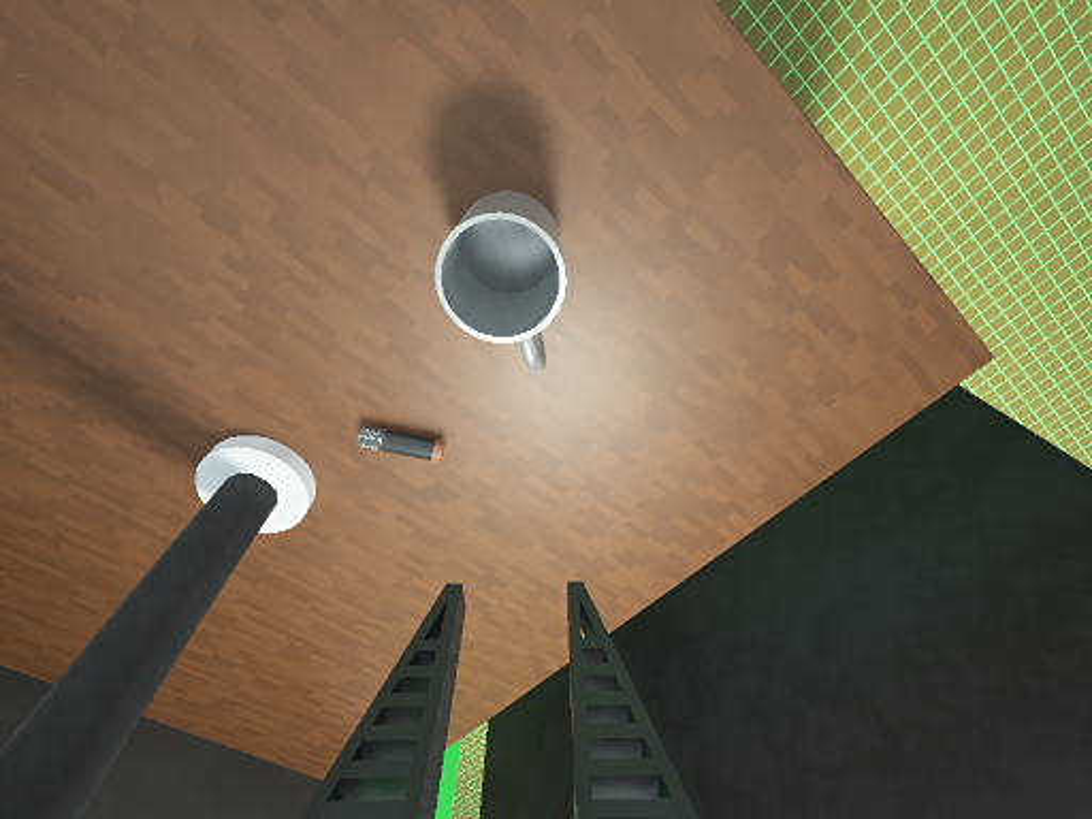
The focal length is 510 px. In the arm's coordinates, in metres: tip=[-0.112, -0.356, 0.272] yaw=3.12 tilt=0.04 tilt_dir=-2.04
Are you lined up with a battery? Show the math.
Battery: pixel (402, 442)
Going straight down, the gripper lands at: (531, 280)
Offset right in the image ~ -0.106 m
Offset up in the image ~ -0.121 m
Image right, in the arm's axes = (cos(yaw), sin(yaw)) = (cos(3.12), sin(3.12)) = (-1.000, 0.022)
Image up, in the arm's axes = (-sin(yaw), cos(yaw)) = (-0.022, -1.000)
Move = offset right * image right + offset up * image up = -0.106 * (-1.000, 0.022) + (-0.121) * (-0.022, -1.000) = (0.109, 0.119) m
Target = tip + move = (-0.112, -0.356) + (0.109, 0.119) = (-0.003, -0.237) m
Length of the move = sqrt(0.109**2 + 0.119**2) = 0.161 m
Lined up (within 0.02 m)? 0.161 >= 0.02, so no
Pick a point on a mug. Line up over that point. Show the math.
Mug: pixel (504, 274)
Going straight down, the gripper lands at: (531, 280)
Offset right in the image ~ -0.018 m
Offset up in the image ~ 0.006 m
Image right, in the arm's axes = (cos(yaw), sin(yaw)) = (cos(3.12), sin(3.12)) = (-1.000, 0.022)
Image up, in the arm's axes = (-sin(yaw), cos(yaw)) = (-0.022, -1.000)
Move = offset right * image right + offset up * image up = -0.018 * (-1.000, 0.022) + 0.006 * (-0.022, -1.000) = (0.018, -0.006) m
Target = tip + move = (-0.112, -0.356) + (0.018, -0.006) = (-0.094, -0.362) m
Length of the move = sqrt(0.018**2 + (-0.006)**2) = 0.019 m
Already lined up (within 0.02 m)? 0.019 < 0.02, so yes
